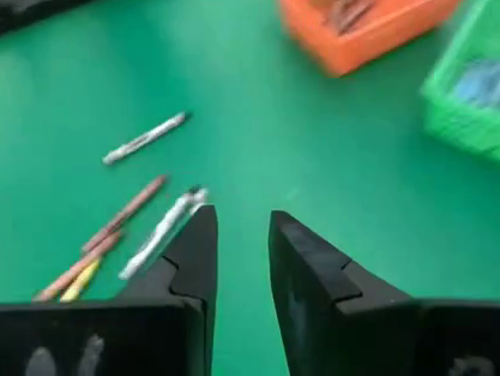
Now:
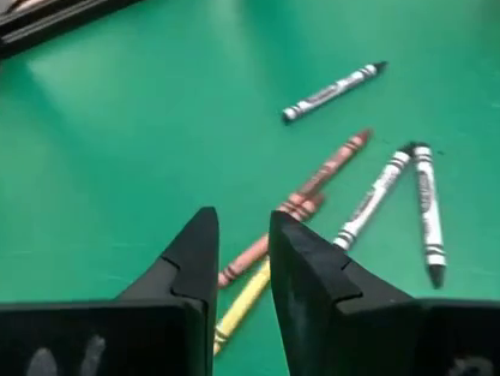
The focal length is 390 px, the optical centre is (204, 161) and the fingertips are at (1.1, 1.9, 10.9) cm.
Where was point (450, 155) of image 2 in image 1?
[221, 198]
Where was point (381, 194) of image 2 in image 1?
[164, 230]
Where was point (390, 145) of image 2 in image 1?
[181, 188]
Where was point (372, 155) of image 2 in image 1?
[167, 196]
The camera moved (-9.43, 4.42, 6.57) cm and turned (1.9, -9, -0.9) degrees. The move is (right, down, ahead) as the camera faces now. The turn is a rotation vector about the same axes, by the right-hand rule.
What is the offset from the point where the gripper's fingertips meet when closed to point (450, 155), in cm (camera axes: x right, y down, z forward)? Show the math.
Match in image 1: (221, 198)
Lens distortion: small
Corrected for the turn = (221, 198) rotated by (-1.9, 9, 0.9) degrees = (283, 213)
Disparity in x = 283 - 450 = -167 px
Pixels from centre = 283 - 204 = 79 px
Depth = (focal length × move right - pixels from centre × move ahead) / disparity = (390 × (-9.43) - 79 × 6.57) / (-167) = (-3677.7 - 519.03) / (-167) = -4196.73 / (-167) = 25.1 cm
Right of the camera ≈ 16.0 cm
Down from the camera ≈ -0.4 cm
From the fingertips = (right, down, depth) - fingertips = (16.0, -0.4, 25.1) - (1.1, 1.9, 10.9) = (14.9, -2.3, 14.2) cm
Is that point where the fingertips would close? no
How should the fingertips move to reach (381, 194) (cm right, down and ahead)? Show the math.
Match in image 1: (164, 230)
Lens distortion: small
Corrected for the turn = (164, 230) rotated by (-1.9, 9, 0.9) degrees = (224, 243)
Disparity in x = 224 - 381 = -157 px
Pixels from centre = 224 - 204 = 20 px
Depth = (focal length × move right - pixels from centre × move ahead) / disparity = (390 × (-9.43) - 20 × 6.57) / (-157) = (-3677.7 - 131.4) / (-157) = -3809.1 / (-157) = 24.3 cm
Right of the camera = (x - centre x) × depth / focal length = (381 - 204) × 24.3 / 390 = 11.0 cm
Down from the camera = (y - centre y) × depth / focal length = (194 - 161) × 24.3 / 390 = 2.1 cm
From the fingertips = (right, down, depth) - fingertips = (11.0, 2.1, 24.3) - (1.1, 1.9, 10.9) = (9.9, 0.2, 13.4) cm
Is that point where the fingertips would close? no
